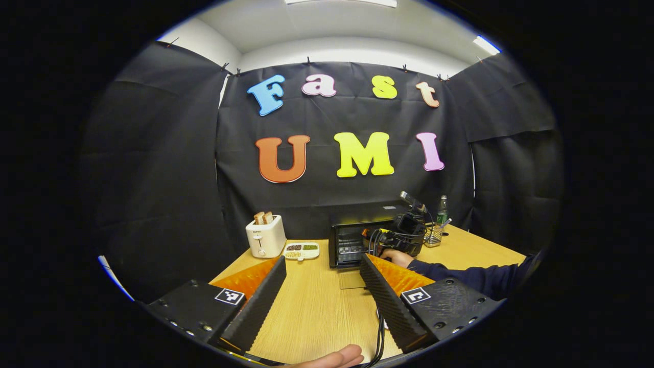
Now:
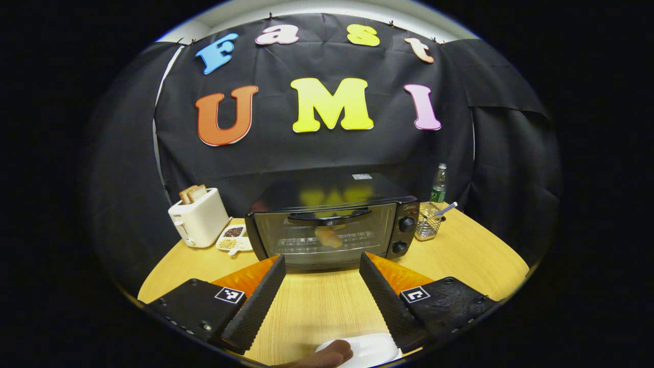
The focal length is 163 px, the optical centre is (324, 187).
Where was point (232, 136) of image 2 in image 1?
[290, 176]
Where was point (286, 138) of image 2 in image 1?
[332, 181]
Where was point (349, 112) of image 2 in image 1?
[376, 161]
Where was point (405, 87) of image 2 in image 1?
[417, 136]
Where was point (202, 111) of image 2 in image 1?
[262, 151]
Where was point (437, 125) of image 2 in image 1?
[441, 166]
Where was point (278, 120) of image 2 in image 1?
[326, 166]
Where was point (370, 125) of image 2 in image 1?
[391, 171]
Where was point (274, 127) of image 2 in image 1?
[322, 171]
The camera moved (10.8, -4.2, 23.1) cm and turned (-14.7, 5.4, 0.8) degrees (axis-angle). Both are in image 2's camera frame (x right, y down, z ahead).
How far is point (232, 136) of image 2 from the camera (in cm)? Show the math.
In image 1: (290, 176)
Lens distortion: too large to triangulate
Depth ≈ 54.9 cm
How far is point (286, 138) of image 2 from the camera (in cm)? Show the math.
In image 1: (332, 181)
Lens distortion: too large to triangulate
Depth ≈ 58.4 cm
